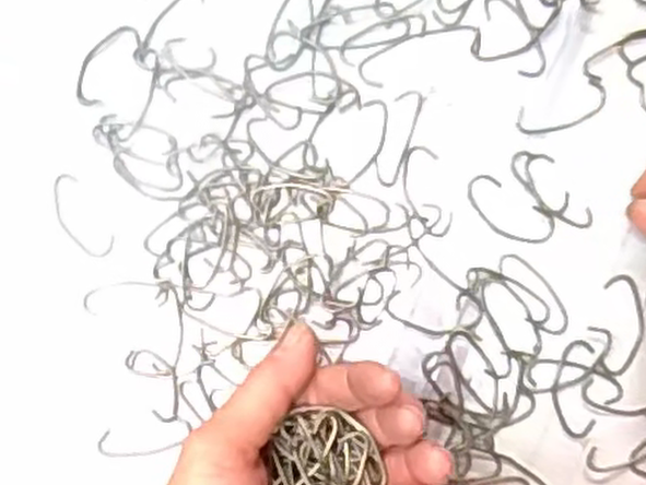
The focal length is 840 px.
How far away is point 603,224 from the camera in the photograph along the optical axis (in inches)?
13.37

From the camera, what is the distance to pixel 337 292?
34.2 cm

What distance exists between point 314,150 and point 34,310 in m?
0.136

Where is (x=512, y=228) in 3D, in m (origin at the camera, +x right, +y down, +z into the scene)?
(0.074, -0.005, 0.342)

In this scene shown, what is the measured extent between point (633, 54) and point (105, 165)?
216mm

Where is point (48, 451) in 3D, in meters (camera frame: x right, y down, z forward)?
(-0.116, 0.089, 0.346)

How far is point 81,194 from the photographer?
35.3 centimetres

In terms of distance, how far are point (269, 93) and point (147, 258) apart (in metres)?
0.085

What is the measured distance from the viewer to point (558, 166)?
1.124ft

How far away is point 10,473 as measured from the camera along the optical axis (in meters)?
0.348

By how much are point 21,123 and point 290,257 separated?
128mm

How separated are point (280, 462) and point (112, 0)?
205mm

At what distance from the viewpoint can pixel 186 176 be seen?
35.0 centimetres

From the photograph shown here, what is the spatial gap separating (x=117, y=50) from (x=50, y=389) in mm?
146

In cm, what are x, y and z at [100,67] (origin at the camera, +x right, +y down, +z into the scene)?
(-9.4, -7.3, 35.4)

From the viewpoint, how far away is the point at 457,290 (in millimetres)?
340

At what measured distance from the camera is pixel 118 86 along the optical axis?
354 millimetres

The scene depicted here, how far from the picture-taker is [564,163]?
1.124 ft
